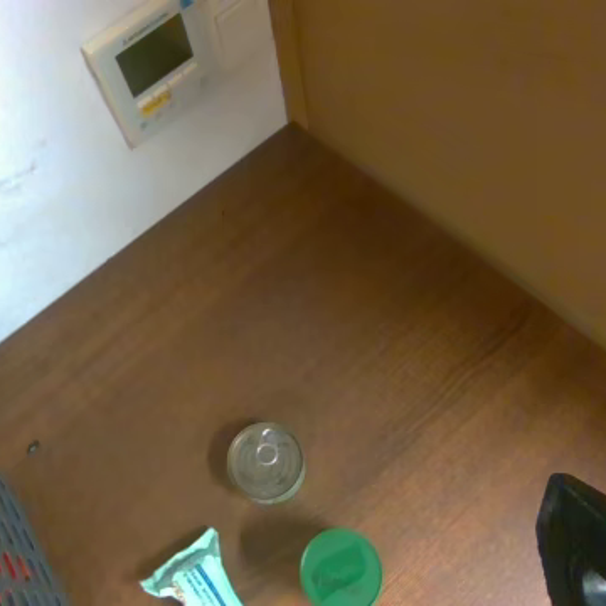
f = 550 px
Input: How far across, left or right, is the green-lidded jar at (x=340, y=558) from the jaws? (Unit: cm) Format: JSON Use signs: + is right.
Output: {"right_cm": 6.1}
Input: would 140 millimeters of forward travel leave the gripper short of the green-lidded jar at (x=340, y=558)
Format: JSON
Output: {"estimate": true}
